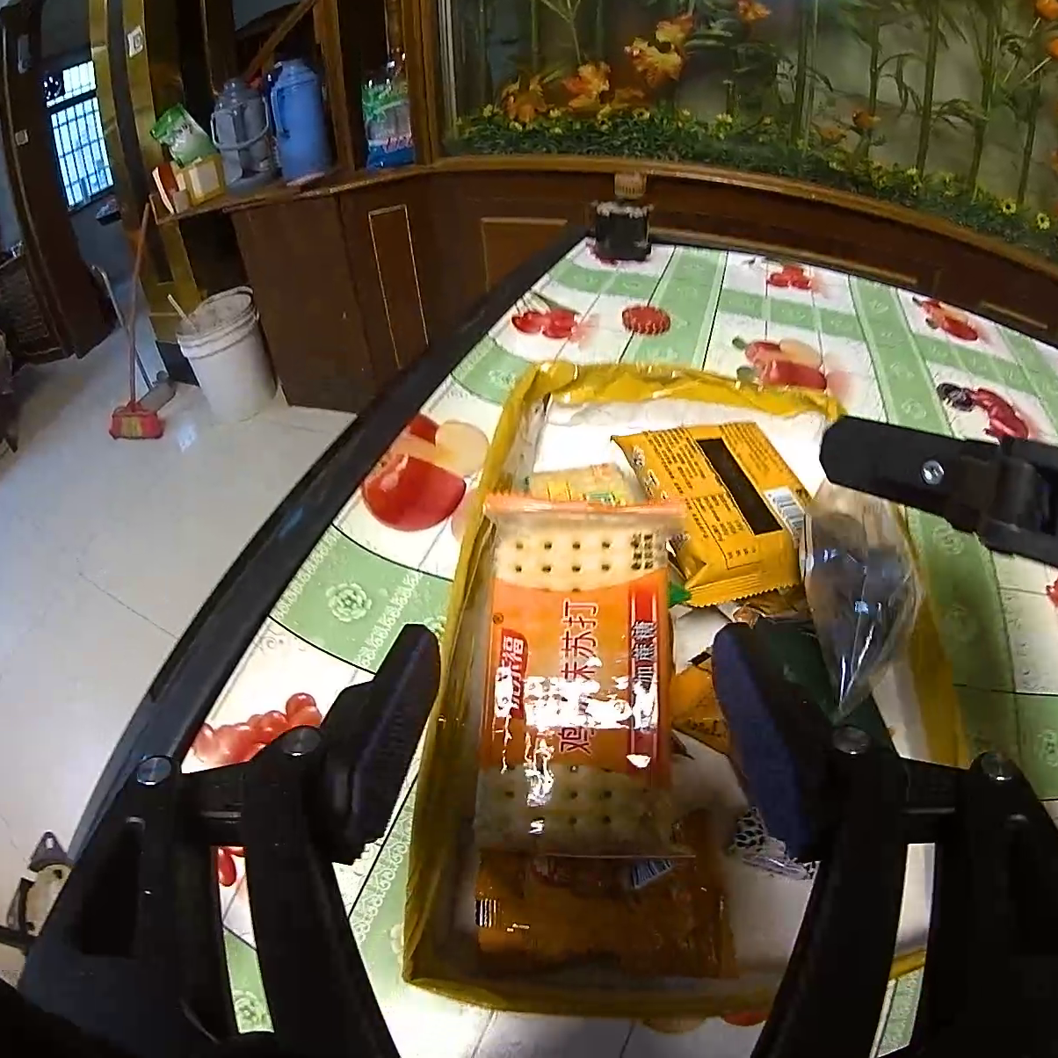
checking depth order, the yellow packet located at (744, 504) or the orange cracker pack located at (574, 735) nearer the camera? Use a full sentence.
Out of the yellow packet located at (744, 504) and the orange cracker pack located at (574, 735), closest to the camera is the orange cracker pack.

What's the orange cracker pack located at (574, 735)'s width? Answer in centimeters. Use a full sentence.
Side to side, the width of the orange cracker pack located at (574, 735) is about 5.4 centimeters.

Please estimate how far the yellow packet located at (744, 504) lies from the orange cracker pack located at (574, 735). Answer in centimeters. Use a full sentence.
The yellow packet located at (744, 504) and the orange cracker pack located at (574, 735) sit about 12.2 centimeters from each other.

